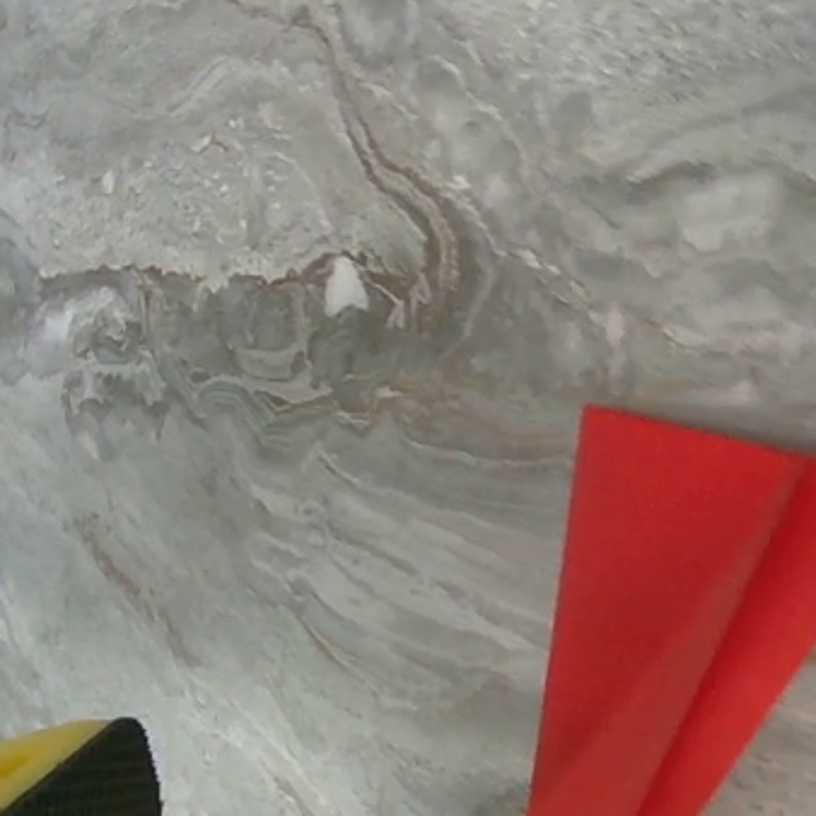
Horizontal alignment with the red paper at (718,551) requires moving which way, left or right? right
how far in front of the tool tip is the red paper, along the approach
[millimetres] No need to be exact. 94
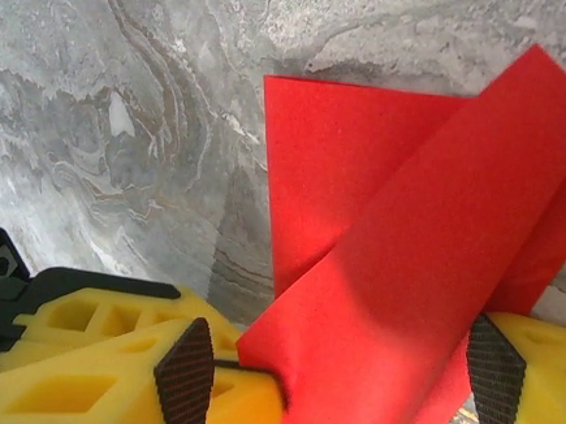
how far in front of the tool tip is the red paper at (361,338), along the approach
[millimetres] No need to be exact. 5
